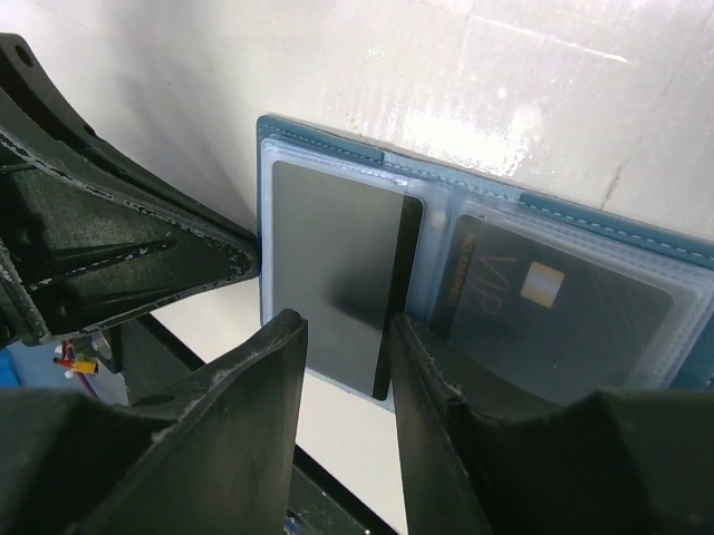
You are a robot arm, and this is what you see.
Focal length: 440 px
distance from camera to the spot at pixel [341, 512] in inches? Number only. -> 9.4
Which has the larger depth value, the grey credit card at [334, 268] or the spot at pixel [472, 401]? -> grey credit card at [334, 268]
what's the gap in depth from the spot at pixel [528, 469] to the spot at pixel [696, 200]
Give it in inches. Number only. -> 2.0
